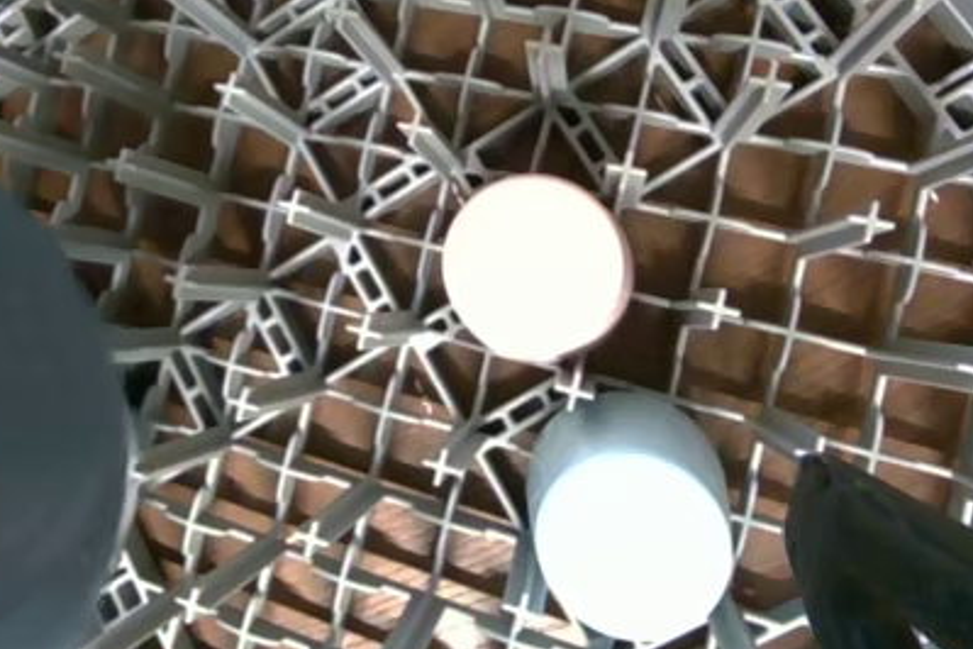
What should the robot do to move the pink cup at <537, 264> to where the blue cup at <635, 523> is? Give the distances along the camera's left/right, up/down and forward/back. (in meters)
Right by 0.027 metres; down by 0.078 metres; back by 0.014 metres.
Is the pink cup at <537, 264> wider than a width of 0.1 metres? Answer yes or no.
No.
